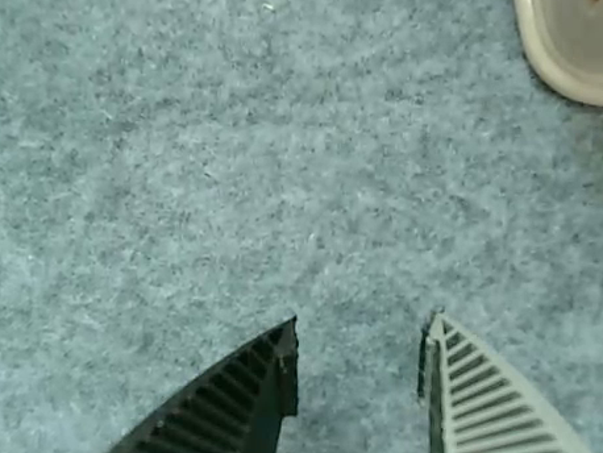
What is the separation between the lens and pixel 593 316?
0.117 meters

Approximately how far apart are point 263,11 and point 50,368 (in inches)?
3.74

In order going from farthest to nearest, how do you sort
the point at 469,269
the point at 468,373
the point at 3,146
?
the point at 3,146, the point at 469,269, the point at 468,373

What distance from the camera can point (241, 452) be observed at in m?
0.086

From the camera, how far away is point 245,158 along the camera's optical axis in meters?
0.135

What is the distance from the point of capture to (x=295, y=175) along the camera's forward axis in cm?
13.3

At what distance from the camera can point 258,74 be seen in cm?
13.7

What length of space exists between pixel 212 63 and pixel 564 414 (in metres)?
0.107

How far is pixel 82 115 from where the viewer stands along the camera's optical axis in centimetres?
14.4

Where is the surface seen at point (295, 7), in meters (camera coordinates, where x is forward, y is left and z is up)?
(0.137, 0.001, 0.049)

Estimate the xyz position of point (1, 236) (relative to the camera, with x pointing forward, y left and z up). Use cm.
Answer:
(14.5, 7.1, -0.2)

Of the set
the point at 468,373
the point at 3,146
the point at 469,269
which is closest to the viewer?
the point at 468,373

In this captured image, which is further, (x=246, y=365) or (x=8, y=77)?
(x=8, y=77)

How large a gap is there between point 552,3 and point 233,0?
69 millimetres

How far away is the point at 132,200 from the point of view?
0.456 feet

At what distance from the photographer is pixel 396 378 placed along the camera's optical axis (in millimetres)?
123

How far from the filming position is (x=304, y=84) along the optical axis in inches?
5.31

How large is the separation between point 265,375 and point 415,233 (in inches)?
1.77

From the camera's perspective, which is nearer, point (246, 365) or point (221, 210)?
point (246, 365)

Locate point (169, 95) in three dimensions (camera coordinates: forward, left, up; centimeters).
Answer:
(14.0, 3.0, 3.0)

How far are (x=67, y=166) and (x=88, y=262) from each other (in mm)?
23

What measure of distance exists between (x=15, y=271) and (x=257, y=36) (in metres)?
0.079
